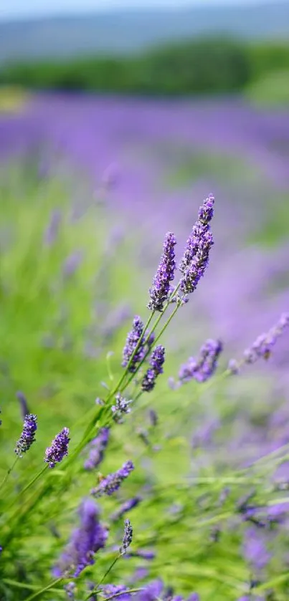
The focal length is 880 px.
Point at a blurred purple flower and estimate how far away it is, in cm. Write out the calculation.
Location: (82, 542)
Edges: (64, 575), (97, 506)
Apparent size = sqrt((97 - 64)**2 + (575 - 506)**2) = 76 px
Physical size ~ 4.7 cm
Depth = focal length * physical size / apparent size = 880 * 4.7 / 76 = 54.4 cm
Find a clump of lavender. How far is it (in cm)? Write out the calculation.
Location: (197, 248)
Edges: (186, 294), (211, 194)
Apparent size = sqrt((211 - 186)**2 + (294 - 194)**2) = 103 px
Physical size ~ 7.1 cm
Depth = focal length * physical size / apparent size = 880 * 7.1 / 103 = 60.7 cm
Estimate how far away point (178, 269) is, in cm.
63.5
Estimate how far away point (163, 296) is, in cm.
62.1
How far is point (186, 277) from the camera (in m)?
0.619
